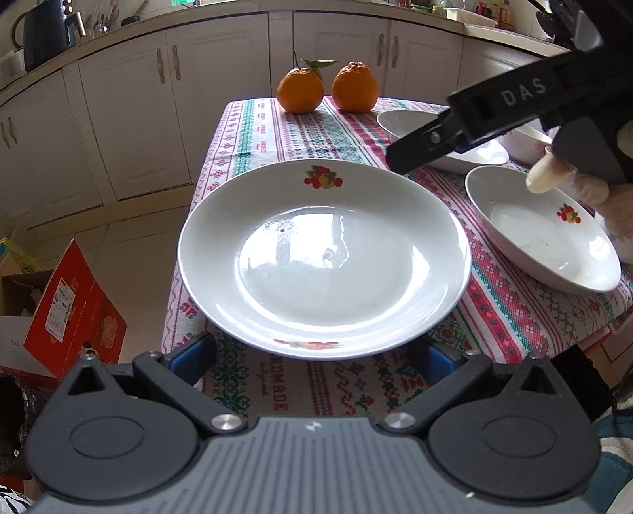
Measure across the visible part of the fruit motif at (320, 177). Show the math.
Physical span ≈ 3.1 cm
Endpoints: (306, 173), (341, 185)
Span in pixels = √((341 − 306)² + (185 − 173)²) = 37 px
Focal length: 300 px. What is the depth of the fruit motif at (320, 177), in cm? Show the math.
Depth = focal length × physical span / span in pixels = 300 × 3.1 / 37 = 25.1 cm
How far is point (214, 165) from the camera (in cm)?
30.3
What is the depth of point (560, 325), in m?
0.154
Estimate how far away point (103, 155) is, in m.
0.934
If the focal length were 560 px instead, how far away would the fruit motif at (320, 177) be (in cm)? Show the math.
Depth = focal length × physical span / span in pixels = 560 × 3.1 / 37 = 46.9 cm
